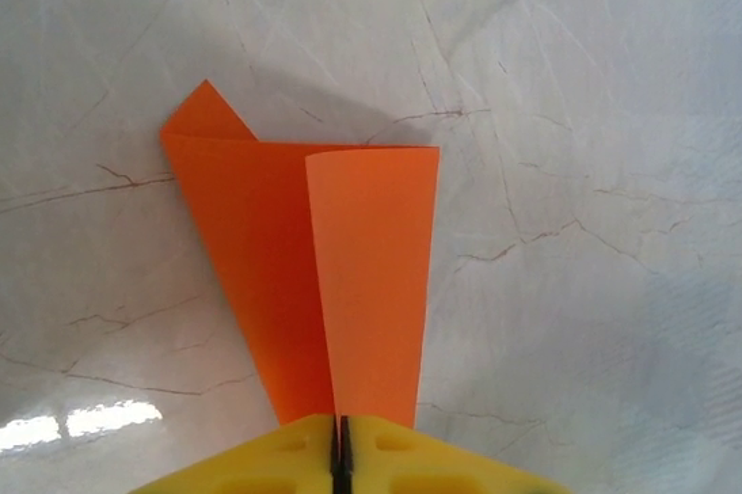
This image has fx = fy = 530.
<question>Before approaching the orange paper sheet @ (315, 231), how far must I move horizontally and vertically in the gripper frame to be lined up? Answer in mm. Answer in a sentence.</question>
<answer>The in-plane displacement from the gripper axis to the orange paper sheet @ (315, 231) amounts to 6mm to the left and 21mm up.</answer>
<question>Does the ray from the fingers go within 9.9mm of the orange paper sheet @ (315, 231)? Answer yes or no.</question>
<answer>no</answer>
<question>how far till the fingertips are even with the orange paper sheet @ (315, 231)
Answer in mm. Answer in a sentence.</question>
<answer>For the fingertips to be even with the orange paper sheet @ (315, 231), the arm must advance 42mm.</answer>
